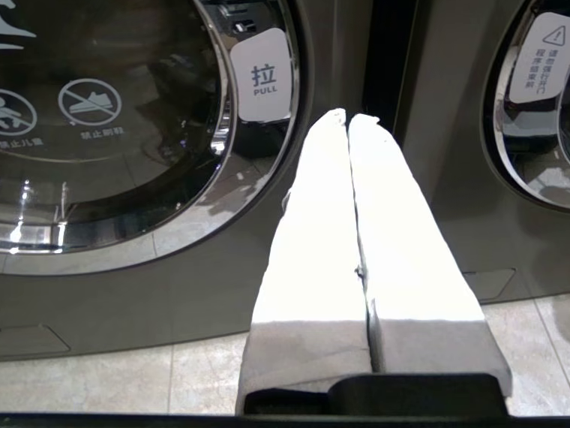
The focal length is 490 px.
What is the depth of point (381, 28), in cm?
48.1
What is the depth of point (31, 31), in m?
0.389
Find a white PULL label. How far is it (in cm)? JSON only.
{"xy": [259, 55], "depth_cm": 42.8}
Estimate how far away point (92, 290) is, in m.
0.677
